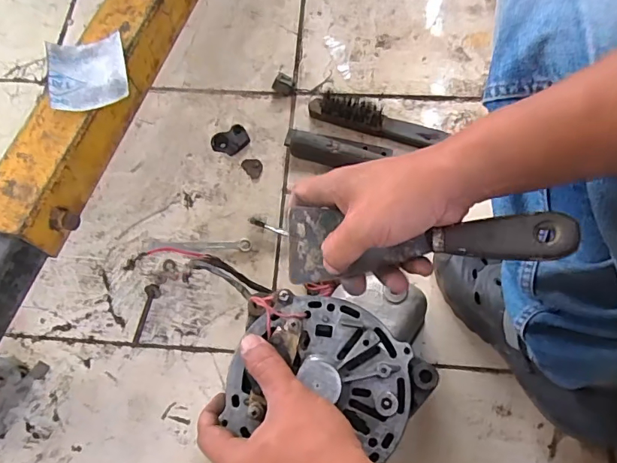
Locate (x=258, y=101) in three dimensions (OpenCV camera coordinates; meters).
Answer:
(-0.079, -0.207, 0.738)

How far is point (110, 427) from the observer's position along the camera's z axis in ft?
1.835

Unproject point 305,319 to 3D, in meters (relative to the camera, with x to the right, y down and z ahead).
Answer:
(-0.002, 0.068, 0.363)

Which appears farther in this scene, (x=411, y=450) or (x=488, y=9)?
(x=488, y=9)

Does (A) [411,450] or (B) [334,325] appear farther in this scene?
(A) [411,450]

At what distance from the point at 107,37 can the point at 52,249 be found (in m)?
0.263

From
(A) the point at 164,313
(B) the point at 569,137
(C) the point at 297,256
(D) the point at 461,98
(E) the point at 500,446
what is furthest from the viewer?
(D) the point at 461,98

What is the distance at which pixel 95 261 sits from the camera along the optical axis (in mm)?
635

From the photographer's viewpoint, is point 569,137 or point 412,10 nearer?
point 569,137

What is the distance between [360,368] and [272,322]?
0.248ft

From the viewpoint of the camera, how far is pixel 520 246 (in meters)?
0.295

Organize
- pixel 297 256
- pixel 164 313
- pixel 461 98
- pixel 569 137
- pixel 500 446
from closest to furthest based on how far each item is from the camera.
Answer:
pixel 569 137, pixel 297 256, pixel 500 446, pixel 164 313, pixel 461 98

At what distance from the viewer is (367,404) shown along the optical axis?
13.43 inches

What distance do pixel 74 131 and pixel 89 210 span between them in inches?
6.95

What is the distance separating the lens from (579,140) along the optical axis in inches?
10.42

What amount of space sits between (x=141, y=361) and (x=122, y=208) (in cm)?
21.9

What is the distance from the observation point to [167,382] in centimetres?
57.7

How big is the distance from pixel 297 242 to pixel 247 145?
0.382m

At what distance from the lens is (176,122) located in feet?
2.357

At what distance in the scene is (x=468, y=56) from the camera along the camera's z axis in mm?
754

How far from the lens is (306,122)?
0.721 meters

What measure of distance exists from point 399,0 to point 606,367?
2.161ft

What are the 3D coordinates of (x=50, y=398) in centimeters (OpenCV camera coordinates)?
(-31.6, 20.5, 56.9)
